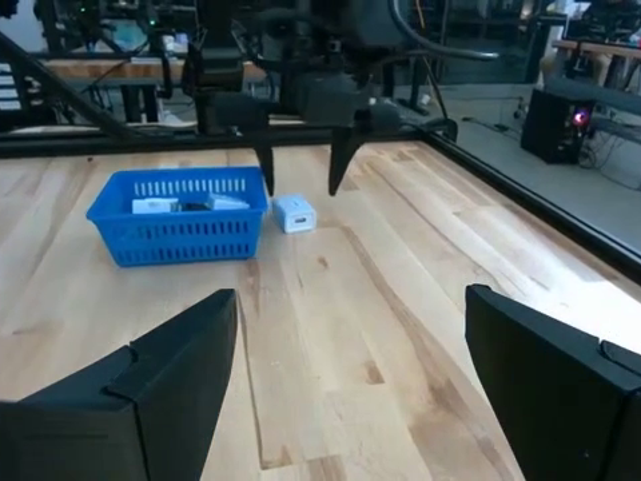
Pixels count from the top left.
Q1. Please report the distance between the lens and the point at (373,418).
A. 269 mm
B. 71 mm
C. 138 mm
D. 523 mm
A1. A

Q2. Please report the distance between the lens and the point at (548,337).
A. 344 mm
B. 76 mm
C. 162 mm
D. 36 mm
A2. B

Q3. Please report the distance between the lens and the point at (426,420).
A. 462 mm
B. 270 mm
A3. B

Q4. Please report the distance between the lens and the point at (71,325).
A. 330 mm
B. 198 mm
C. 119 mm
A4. A

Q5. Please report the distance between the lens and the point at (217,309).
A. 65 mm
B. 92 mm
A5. B

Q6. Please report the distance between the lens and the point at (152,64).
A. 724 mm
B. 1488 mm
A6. B

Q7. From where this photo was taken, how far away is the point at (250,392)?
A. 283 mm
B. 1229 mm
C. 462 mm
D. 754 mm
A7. A

